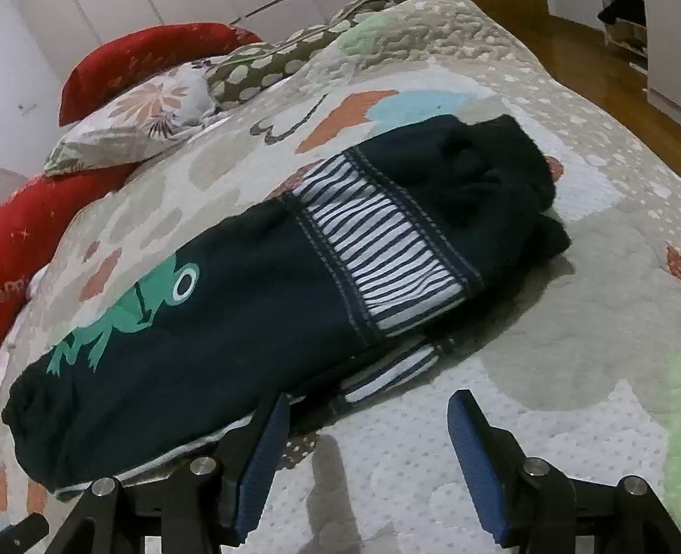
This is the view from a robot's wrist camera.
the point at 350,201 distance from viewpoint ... 18 cm
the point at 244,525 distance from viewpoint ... 6 cm
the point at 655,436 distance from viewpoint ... 8 cm
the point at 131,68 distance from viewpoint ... 64 cm
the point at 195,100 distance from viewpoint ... 68 cm
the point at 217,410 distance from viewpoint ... 14 cm
